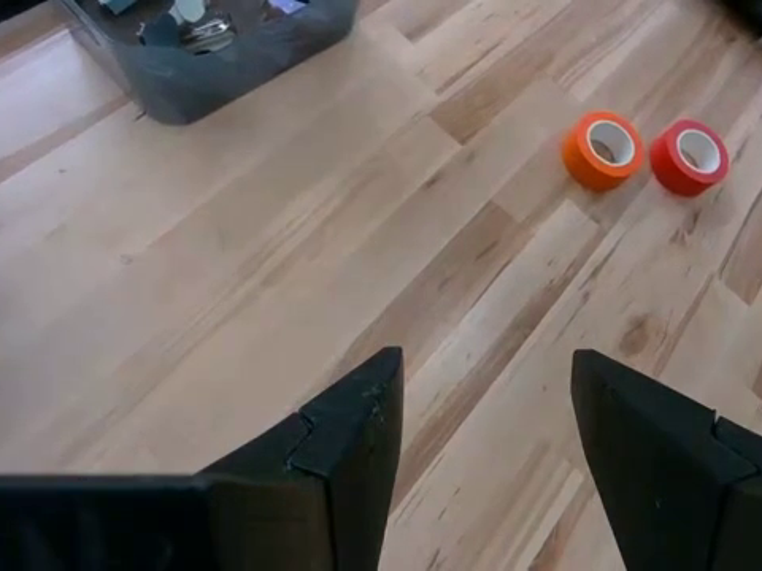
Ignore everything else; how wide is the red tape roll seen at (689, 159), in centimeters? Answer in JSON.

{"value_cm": 6.7}

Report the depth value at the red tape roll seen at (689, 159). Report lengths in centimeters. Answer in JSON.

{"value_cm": 45.0}

